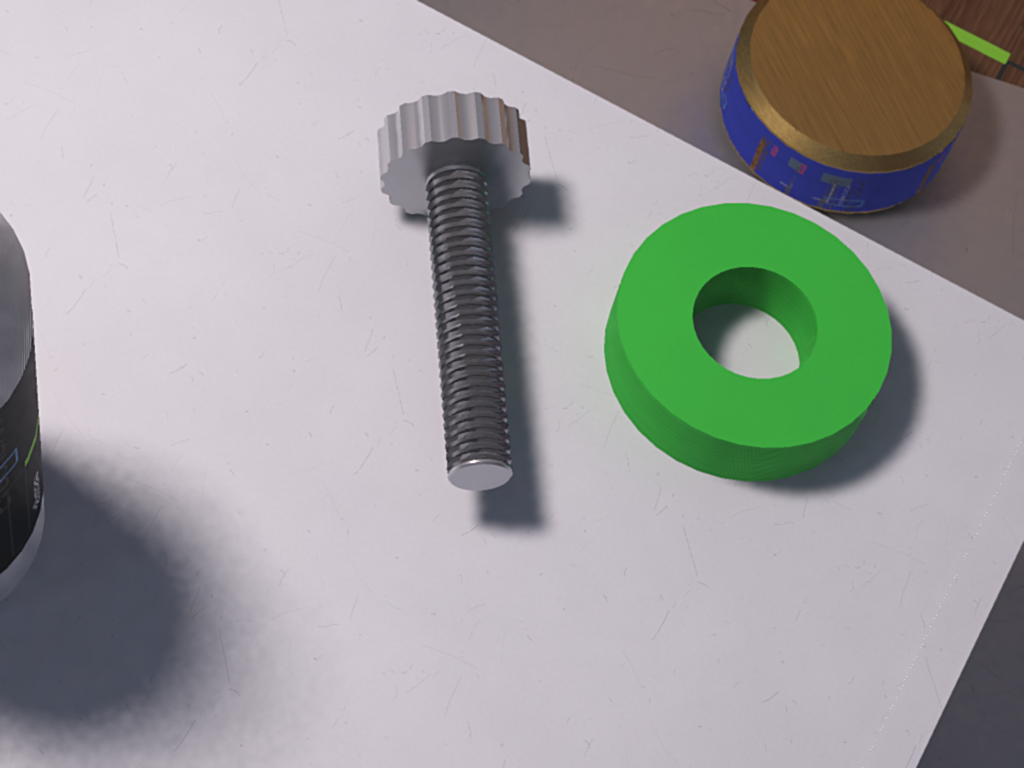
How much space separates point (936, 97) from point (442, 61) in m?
0.26

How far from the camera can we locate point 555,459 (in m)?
0.60

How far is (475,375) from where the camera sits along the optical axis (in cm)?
58.2

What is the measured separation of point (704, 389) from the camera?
1.958 feet

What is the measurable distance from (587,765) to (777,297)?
0.441 ft

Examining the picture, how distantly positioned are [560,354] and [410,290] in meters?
0.04

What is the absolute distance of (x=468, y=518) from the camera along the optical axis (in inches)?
23.33

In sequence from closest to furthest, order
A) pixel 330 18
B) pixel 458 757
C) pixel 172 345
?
pixel 458 757
pixel 172 345
pixel 330 18

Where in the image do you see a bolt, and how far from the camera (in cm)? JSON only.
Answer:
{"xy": [457, 192], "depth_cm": 60.6}

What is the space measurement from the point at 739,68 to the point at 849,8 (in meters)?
0.05

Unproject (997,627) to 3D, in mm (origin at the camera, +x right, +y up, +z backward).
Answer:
(158, -79, -795)

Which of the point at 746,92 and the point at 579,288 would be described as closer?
the point at 579,288

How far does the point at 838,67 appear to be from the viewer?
0.85 m

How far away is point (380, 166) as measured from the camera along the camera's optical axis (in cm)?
61.2

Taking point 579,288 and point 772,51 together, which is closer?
point 579,288

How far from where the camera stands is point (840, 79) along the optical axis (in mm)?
846

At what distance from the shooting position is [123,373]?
23.53 inches

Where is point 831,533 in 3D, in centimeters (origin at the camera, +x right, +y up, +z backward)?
(7.9, -3.7, -60.5)
